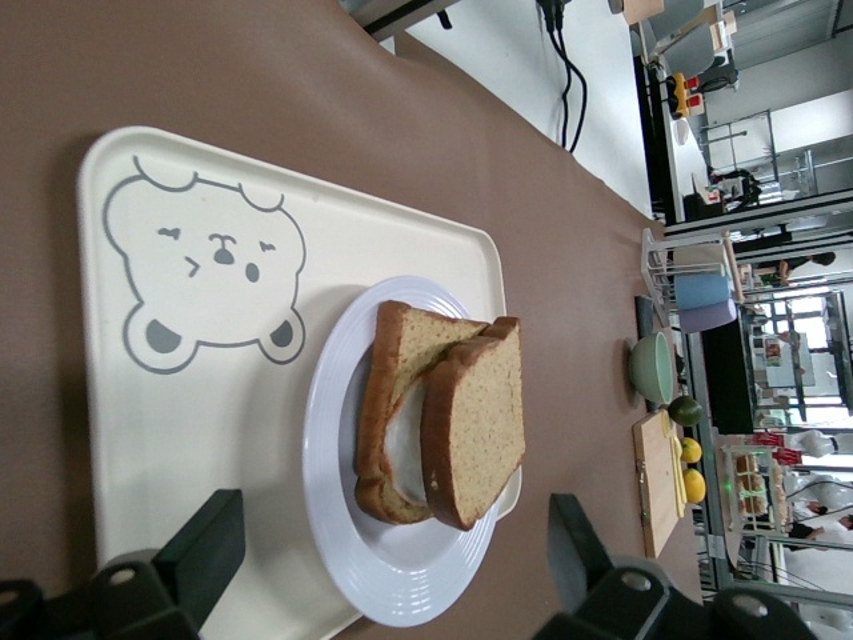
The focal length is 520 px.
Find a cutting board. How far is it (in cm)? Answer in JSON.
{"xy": [653, 447], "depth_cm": 98.8}
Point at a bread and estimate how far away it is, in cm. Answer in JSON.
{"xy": [472, 420], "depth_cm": 31.4}
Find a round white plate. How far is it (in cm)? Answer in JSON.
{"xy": [401, 574], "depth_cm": 32.3}
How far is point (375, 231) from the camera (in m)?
0.380
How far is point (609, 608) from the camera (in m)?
0.095
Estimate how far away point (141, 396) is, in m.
0.229
